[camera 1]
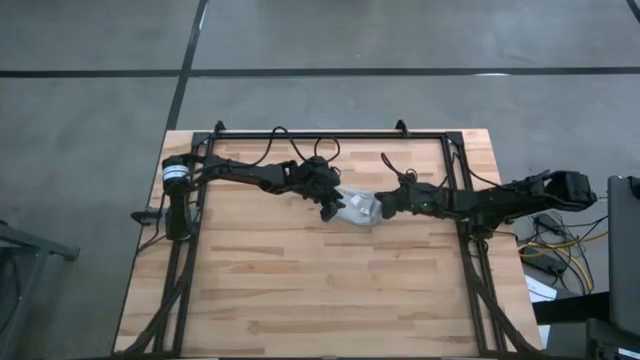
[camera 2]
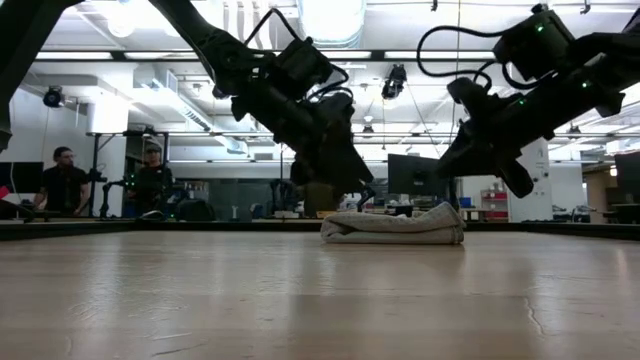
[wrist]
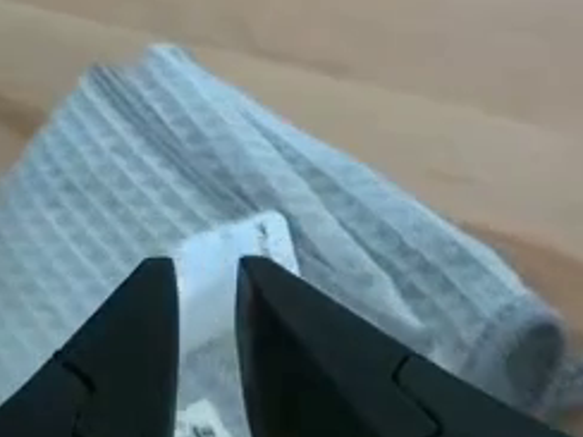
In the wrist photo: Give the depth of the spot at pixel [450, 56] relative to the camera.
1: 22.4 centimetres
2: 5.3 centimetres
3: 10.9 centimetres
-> 1: 22.4 centimetres
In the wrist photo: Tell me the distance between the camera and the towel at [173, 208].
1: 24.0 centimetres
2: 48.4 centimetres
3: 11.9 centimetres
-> 1: 24.0 centimetres
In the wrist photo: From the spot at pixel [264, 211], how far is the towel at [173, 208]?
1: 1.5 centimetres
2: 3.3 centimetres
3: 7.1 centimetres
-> 2: 3.3 centimetres
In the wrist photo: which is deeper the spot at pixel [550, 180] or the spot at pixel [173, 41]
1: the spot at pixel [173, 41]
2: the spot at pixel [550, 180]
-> 1: the spot at pixel [173, 41]
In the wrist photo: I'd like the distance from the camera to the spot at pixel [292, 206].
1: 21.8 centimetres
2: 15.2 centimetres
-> 1: 21.8 centimetres
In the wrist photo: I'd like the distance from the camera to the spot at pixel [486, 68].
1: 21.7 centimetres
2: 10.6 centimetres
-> 1: 21.7 centimetres
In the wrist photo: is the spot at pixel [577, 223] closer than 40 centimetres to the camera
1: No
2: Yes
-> 2: Yes
